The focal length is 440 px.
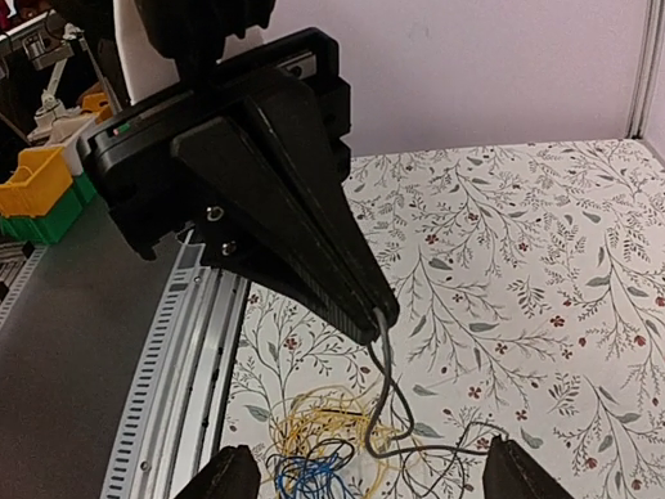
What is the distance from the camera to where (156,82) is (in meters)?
0.131

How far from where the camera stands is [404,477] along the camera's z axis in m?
0.367

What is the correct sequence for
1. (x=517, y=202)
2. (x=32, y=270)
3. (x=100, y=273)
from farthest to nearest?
(x=32, y=270)
(x=100, y=273)
(x=517, y=202)

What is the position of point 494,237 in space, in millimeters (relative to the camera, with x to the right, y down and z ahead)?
(221, -16, 573)

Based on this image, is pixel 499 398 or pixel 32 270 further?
pixel 32 270

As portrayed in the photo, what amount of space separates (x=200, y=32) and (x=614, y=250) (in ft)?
1.933

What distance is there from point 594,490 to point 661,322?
0.232 metres

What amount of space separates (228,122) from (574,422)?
41.8 centimetres

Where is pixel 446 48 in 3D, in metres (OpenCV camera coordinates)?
(0.194, -0.347, 0.683)

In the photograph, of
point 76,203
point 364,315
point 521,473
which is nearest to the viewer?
point 521,473

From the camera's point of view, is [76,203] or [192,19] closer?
[192,19]

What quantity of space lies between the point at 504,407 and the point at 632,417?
13.9 centimetres

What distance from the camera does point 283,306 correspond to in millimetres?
548

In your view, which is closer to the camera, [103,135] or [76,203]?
[103,135]

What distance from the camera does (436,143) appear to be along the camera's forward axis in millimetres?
816

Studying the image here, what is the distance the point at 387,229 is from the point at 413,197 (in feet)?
0.266

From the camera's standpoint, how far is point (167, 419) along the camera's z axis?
44.9 centimetres

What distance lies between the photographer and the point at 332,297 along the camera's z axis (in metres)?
0.119

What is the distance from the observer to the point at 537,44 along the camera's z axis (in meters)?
0.656

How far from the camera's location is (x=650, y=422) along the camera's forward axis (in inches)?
13.36

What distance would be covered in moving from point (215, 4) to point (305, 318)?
1.504 ft

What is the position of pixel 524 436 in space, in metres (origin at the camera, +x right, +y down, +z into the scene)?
(0.183, 0.183, 0.370)

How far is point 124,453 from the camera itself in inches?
16.60
